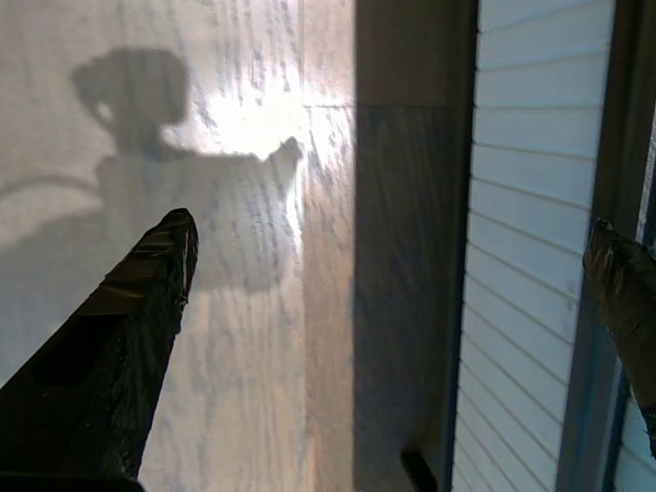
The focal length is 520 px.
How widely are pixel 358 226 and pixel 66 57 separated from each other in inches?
9.83

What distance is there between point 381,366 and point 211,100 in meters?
0.271

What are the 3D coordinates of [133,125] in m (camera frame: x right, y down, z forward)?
(-0.144, -0.089, 0.392)

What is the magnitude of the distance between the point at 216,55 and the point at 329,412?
0.318 metres

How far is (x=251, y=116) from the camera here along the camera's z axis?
1.333ft

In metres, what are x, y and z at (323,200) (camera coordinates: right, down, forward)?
(-0.004, -0.037, 0.432)

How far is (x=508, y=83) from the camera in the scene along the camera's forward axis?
0.278 meters

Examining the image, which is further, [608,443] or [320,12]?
[320,12]

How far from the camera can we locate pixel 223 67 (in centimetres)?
39.5

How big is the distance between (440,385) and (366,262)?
0.486ft

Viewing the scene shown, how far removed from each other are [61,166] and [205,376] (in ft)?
0.661

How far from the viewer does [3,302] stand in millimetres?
401

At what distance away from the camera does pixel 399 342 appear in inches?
18.72

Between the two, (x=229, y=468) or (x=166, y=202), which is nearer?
(x=166, y=202)

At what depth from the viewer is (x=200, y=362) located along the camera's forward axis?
442mm

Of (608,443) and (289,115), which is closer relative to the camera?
(608,443)

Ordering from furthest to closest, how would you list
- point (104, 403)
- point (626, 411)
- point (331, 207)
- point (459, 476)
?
point (331, 207), point (459, 476), point (626, 411), point (104, 403)

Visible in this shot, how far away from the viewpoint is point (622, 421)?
0.645 feet

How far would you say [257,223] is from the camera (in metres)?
0.426

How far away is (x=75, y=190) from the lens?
394mm

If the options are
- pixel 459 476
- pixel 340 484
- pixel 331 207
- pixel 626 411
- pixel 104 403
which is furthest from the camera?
pixel 340 484

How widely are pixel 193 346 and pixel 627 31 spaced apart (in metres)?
0.375

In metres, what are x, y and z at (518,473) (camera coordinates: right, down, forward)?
(0.107, 0.129, 0.284)
